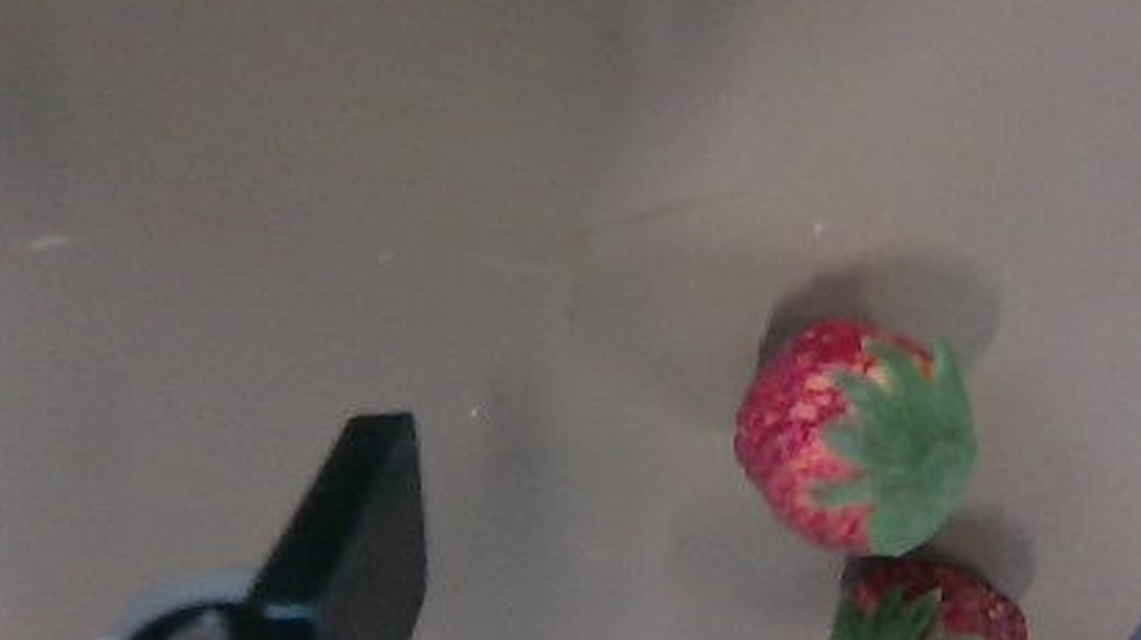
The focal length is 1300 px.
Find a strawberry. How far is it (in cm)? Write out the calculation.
Pixel: (851, 439)
Opposite edges: (743, 406), (970, 469)
Apparent span = √((970 − 743)² + (469 − 406)²) = 236 px
Real span ≈ 3.1 cm
Distance from the camera = focal length × real span / apparent span = 1300 × 3.1 / 236 = 17.1 cm
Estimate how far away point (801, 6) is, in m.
0.158
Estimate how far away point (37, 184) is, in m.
0.162
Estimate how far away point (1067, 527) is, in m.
0.222
